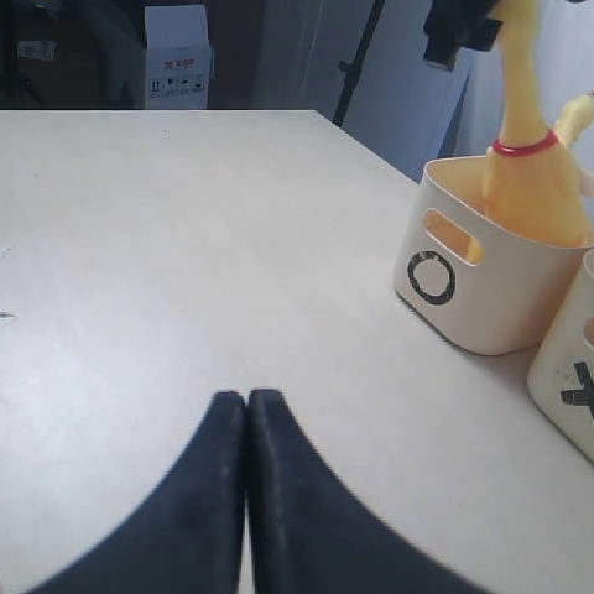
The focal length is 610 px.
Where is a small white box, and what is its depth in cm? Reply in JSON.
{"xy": [162, 61], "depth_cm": 177.2}
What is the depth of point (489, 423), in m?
0.54
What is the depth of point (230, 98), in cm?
211.0
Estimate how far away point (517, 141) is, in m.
0.56
